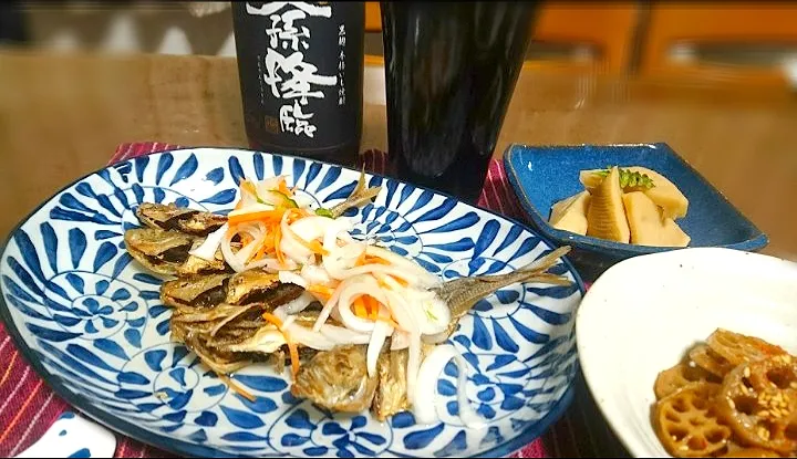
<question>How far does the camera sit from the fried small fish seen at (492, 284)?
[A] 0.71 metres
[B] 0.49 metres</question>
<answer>B</answer>
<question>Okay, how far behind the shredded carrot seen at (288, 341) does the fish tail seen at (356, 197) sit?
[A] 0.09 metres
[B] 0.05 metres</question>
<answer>A</answer>
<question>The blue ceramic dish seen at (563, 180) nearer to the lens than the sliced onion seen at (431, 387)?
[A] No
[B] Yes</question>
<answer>A</answer>
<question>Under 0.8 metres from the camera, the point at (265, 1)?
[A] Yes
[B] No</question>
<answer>A</answer>
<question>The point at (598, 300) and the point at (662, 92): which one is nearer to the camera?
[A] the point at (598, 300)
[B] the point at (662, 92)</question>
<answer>A</answer>
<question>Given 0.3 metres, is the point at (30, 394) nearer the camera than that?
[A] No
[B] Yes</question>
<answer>A</answer>
